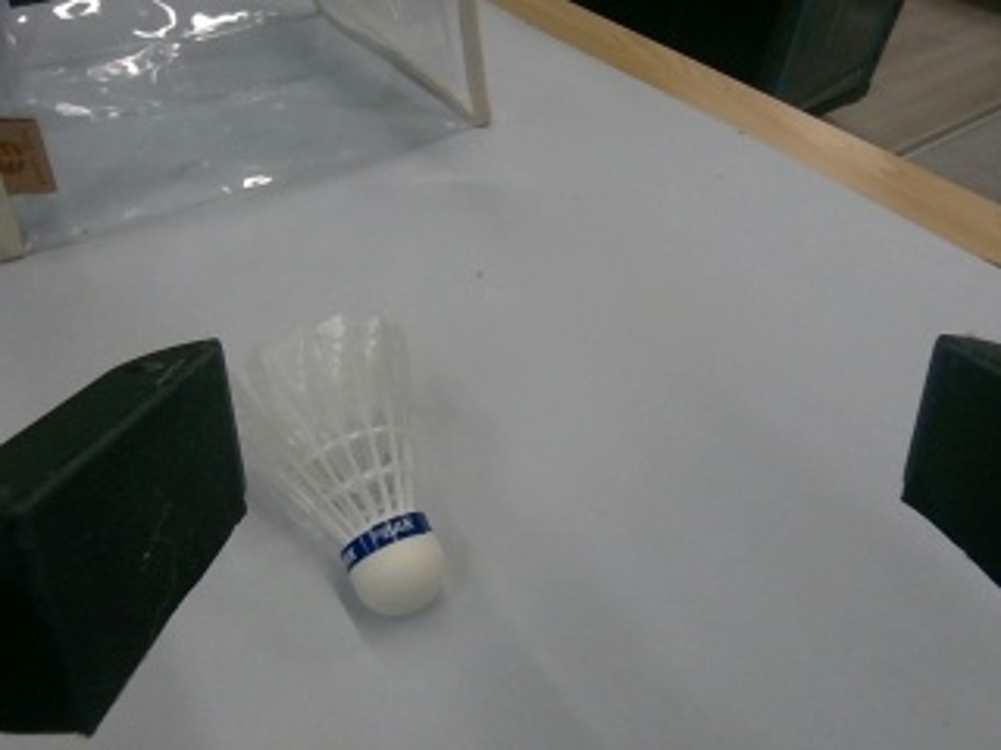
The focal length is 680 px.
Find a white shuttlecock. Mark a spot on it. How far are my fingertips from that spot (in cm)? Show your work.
Where the fingertips would meet: at (578, 414), depth ≈ 11.2 cm
White shuttlecock: at (323, 385), depth ≈ 18.9 cm
Ahead = object depth - fingertip depth = 18.9 - 11.2 = 7.7 cm
Right of the fingertips ≈ -6.5 cm
Down from the fingertips ≈ -0.3 cm
Straight-line distance = sqrt(ahead^2 + right^2 + down^2) = sqrt(7.7^2 + (-6.5)^2 + (-0.3)^2) = 10.1 cm
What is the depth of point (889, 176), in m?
0.41
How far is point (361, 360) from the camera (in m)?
0.20
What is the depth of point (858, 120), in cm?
190.0
